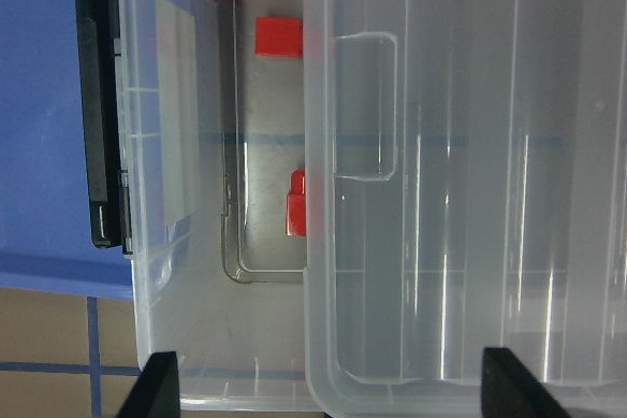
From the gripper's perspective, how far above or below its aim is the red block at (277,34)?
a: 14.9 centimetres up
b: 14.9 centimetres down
a: 14.9 centimetres up
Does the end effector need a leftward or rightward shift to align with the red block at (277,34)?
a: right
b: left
b: left
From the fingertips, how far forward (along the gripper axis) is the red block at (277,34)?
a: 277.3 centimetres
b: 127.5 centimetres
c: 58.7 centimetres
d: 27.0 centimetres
d: 27.0 centimetres
